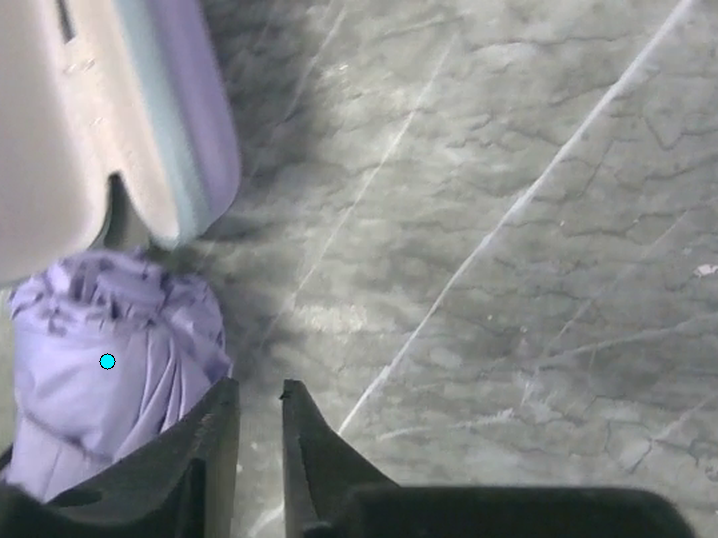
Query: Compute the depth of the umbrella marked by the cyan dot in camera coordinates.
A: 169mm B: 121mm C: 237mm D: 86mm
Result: A: 169mm
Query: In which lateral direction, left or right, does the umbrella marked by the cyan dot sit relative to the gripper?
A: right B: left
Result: B: left
